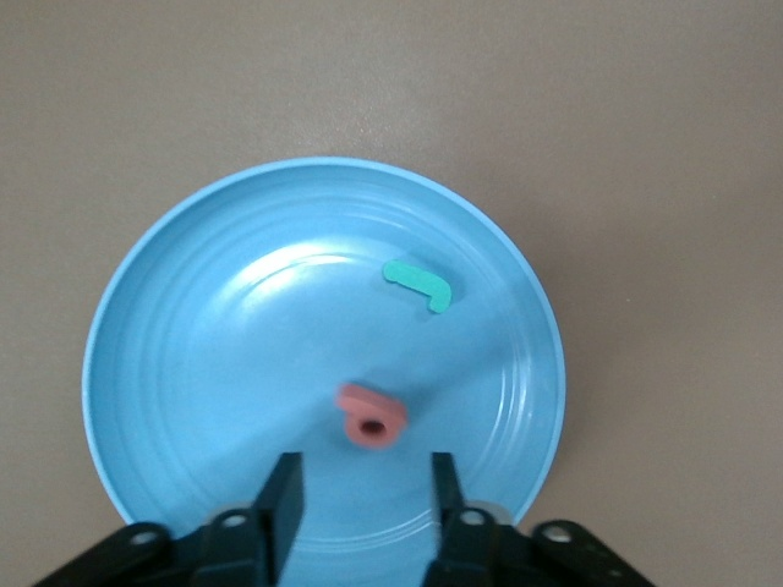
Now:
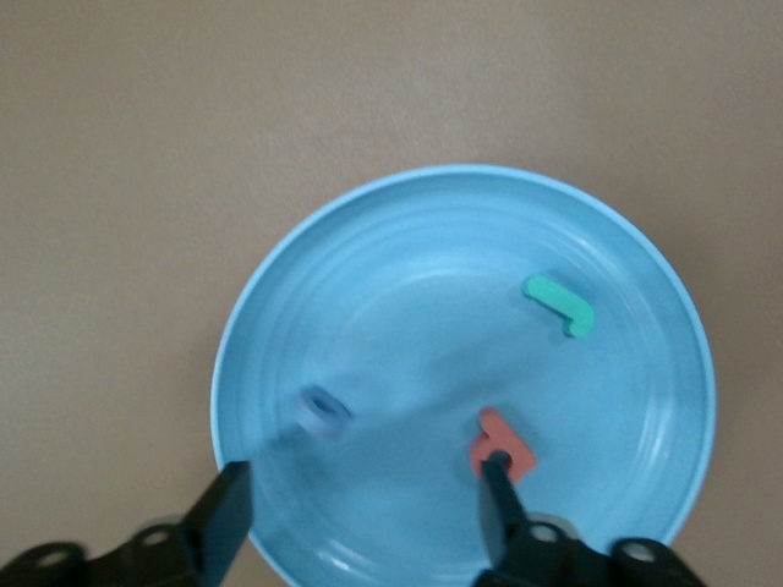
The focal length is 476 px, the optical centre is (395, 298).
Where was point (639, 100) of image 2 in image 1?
[476, 86]
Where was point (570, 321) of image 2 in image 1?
[431, 298]
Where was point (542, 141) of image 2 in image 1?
[390, 130]
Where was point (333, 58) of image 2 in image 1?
[178, 63]
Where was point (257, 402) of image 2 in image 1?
[135, 407]
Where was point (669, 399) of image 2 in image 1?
[528, 364]
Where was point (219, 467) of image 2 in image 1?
[96, 475]
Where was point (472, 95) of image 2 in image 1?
[319, 92]
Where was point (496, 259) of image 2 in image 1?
[355, 247]
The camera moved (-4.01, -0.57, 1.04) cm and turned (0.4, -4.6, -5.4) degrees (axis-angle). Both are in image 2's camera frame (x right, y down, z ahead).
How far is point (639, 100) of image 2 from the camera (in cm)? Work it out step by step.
Match in image 1: (476, 86)
Lens distortion: small
Without the rotation = (476, 86) rotated by (-0.4, 4.6, 5.4) degrees = (536, 97)
Disparity in x = 536 − 639 = -103 px
Pixels from centre = 536 − 395 = 141 px
Depth = (focal length × move right − pixels from centre × move ahead) / disparity = (476 × (-4.01) − 141 × 1.04) / (-103) = (-1908.76 − 146.64) / (-103) = -2055.4 / (-103) = 20.0 cm
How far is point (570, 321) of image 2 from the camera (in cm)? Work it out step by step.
Match in image 1: (431, 298)
Lens distortion: small
Without the rotation = (431, 298) rotated by (-0.4, 4.6, 5.4) degrees = (469, 307)
Disparity in x = 469 − 570 = -101 px
Pixels from centre = 469 − 395 = 74 px
Depth = (focal length × move right − pixels from centre × move ahead) / disparity = (476 × (-4.01) − 74 × 1.04) / (-101) = (-1908.76 − 76.96) / (-101) = -1985.72 / (-101) = 19.7 cm
